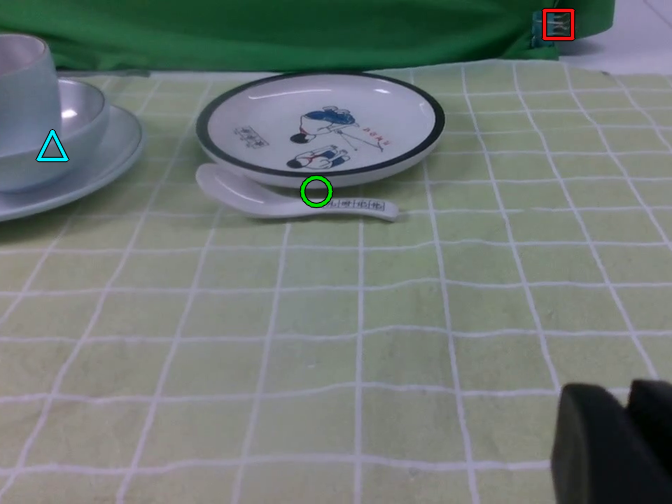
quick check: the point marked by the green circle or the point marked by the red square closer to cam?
The point marked by the green circle.
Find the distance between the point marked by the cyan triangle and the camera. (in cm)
40 centimetres.
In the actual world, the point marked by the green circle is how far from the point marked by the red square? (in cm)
35 centimetres.
